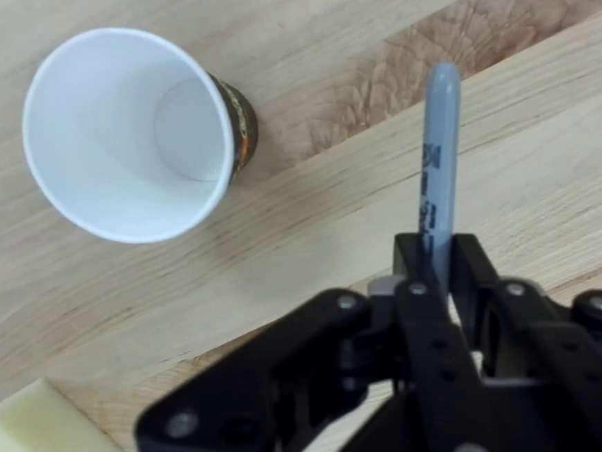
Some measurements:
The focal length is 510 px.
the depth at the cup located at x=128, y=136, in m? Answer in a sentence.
From where the picture was taken, the cup located at x=128, y=136 is about 0.284 m away.
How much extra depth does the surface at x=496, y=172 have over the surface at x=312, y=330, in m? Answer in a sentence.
The difference in camera distance, the surface at x=496, y=172 minus the surface at x=312, y=330, is 0.194 m.
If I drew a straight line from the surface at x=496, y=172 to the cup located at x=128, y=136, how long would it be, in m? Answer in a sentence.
The distance separating the surface at x=496, y=172 and the cup located at x=128, y=136 is roughly 0.215 m.
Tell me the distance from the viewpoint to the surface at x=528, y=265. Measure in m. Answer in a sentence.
The surface at x=528, y=265 is at a depth of 0.313 m.
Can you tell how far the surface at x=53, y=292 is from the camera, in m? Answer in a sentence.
From the viewpoint of this photo, the surface at x=53, y=292 is 0.362 m away.
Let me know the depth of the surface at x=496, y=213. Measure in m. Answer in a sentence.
Measured from the camera, the surface at x=496, y=213 is 0.309 m away.
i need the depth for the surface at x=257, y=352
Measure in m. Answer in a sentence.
Relative to the camera, the surface at x=257, y=352 sits at a depth of 0.103 m.
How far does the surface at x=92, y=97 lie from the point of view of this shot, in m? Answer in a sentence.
The surface at x=92, y=97 appears at a camera distance of 0.244 m.
